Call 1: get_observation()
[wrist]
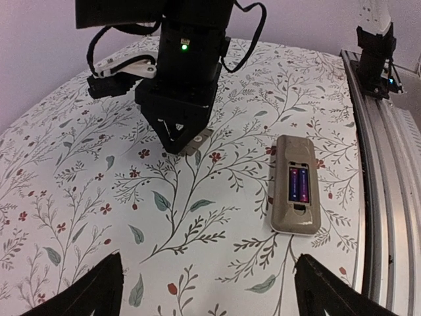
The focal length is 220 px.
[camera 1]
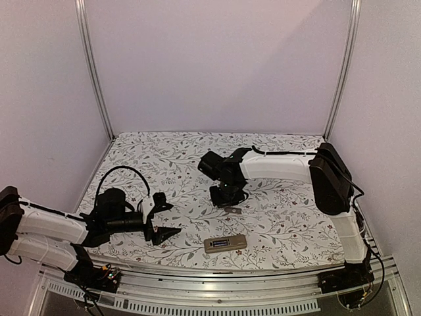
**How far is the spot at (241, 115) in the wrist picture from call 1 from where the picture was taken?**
34.2 centimetres

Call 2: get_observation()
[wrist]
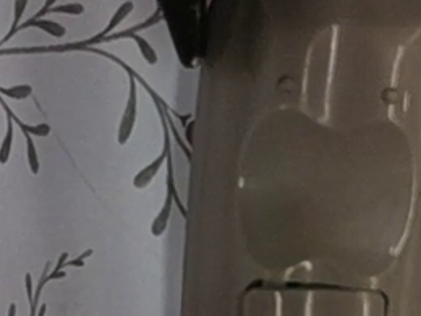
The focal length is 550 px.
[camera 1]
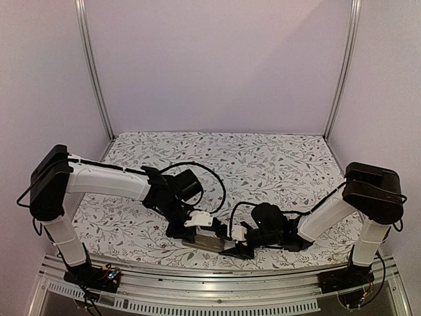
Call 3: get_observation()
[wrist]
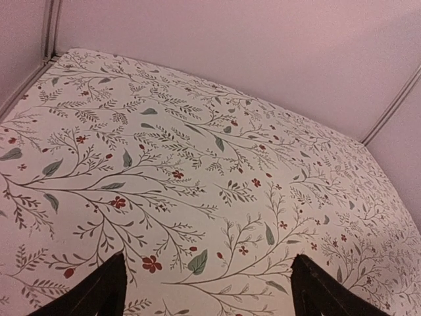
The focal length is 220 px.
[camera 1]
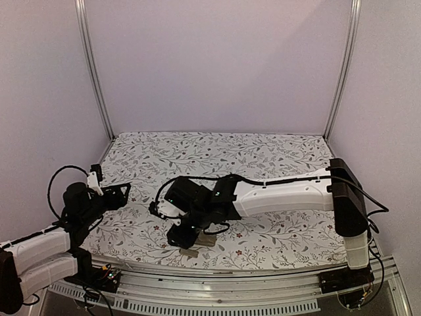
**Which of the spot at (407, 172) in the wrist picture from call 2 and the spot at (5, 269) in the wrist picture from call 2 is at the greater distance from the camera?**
the spot at (5, 269) in the wrist picture from call 2

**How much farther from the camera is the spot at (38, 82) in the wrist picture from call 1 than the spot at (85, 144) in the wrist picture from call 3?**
20.2 centimetres

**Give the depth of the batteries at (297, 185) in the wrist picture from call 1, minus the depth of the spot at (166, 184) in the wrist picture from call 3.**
-5.7 centimetres

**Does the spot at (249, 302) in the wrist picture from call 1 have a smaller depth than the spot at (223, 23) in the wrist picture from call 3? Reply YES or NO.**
YES

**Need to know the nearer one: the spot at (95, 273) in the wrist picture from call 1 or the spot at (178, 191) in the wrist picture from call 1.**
the spot at (95, 273) in the wrist picture from call 1

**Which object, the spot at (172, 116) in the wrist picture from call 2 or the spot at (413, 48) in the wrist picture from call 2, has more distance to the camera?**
the spot at (172, 116) in the wrist picture from call 2

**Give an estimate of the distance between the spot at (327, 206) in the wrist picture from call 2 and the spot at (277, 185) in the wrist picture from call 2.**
0.9 centimetres

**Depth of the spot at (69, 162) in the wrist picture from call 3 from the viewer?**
23.2 centimetres

